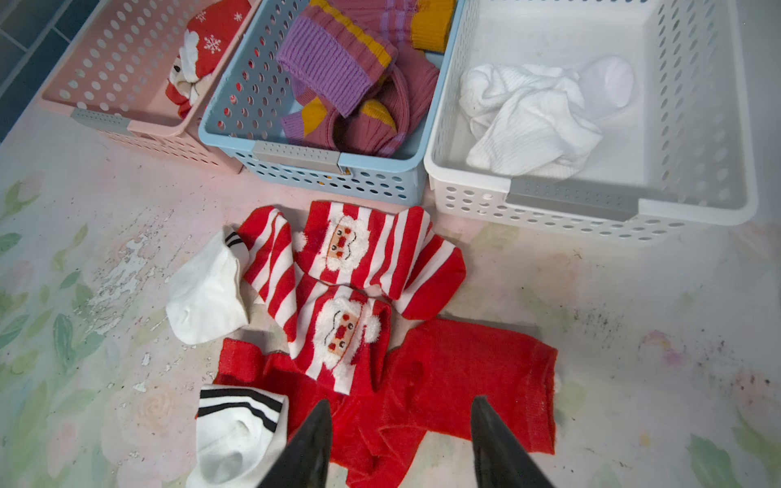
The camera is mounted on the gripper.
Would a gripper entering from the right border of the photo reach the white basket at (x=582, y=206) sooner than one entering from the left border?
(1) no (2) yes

2

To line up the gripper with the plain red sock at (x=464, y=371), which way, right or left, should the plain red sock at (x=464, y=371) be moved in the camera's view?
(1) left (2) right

1

